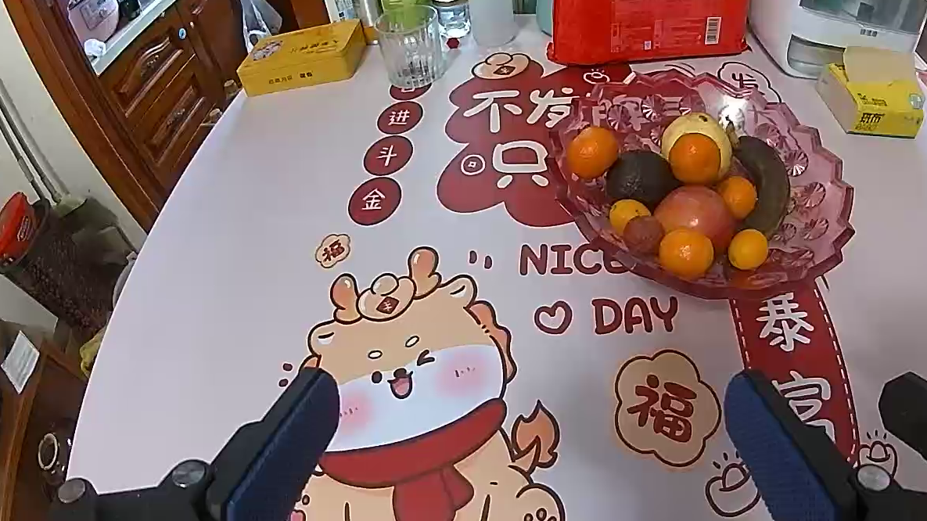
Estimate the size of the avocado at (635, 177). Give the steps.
Real size ≈ 5.1 cm
Edge pixels: (617, 158), (659, 202)
Apparent size = √((659 - 617)² + (202 - 158)²) = 61 px
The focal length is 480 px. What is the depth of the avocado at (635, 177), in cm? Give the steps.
Distance from the camera = focal length × real size / apparent size = 480 × 5.1 / 61 = 40.1 cm
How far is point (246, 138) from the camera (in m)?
0.557
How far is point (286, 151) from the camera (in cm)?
52.9
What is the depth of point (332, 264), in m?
0.421
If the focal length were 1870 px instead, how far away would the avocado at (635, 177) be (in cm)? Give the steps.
Distance from the camera = focal length × real size / apparent size = 1870 × 5.1 / 61 = 156.3 cm
